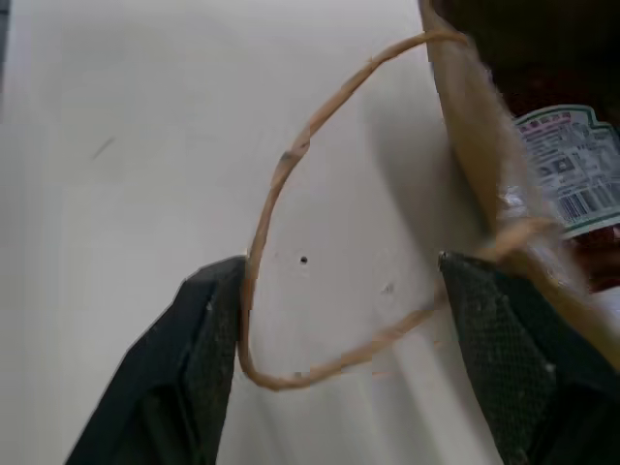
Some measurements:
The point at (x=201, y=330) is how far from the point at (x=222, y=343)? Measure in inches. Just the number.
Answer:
0.4
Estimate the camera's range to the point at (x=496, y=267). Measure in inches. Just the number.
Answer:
3.2
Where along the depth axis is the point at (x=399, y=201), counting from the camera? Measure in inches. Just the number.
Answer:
7.6
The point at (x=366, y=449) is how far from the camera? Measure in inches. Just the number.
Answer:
5.2
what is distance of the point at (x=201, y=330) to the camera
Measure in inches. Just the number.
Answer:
2.7
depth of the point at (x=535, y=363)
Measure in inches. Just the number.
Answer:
2.5
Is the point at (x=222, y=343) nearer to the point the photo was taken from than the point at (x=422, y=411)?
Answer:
yes
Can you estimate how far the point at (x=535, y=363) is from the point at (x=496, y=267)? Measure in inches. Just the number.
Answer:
0.9
